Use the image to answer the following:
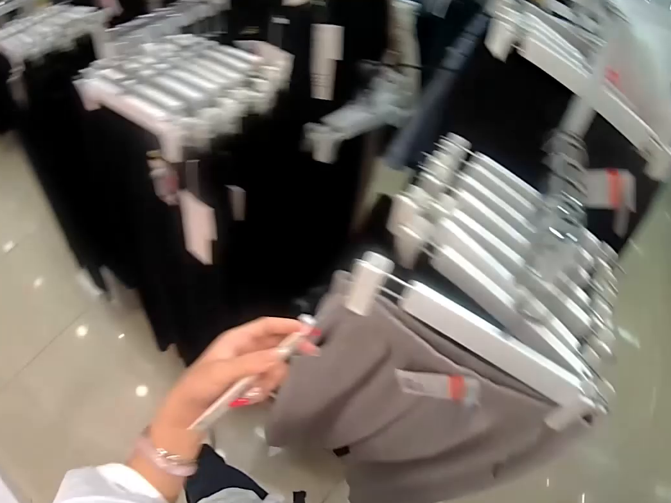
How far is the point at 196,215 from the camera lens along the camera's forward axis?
19.73 inches

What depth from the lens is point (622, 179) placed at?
0.376m

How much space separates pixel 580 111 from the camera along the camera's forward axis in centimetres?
37.2

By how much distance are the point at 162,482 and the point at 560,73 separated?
60.9 centimetres

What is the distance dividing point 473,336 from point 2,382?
1.672 meters

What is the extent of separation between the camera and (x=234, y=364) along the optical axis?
301 mm

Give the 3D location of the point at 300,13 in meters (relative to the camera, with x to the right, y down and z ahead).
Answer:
(-0.039, -0.346, 0.501)

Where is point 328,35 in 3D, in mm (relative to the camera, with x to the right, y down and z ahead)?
(1, -338, 556)

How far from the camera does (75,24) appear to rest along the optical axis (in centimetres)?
61.7

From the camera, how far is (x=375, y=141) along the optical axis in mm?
983

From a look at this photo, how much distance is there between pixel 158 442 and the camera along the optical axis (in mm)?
312

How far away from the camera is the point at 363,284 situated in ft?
1.224

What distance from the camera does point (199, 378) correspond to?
30.6cm

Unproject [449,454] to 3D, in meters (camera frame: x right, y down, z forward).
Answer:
(0.168, 0.277, 0.476)
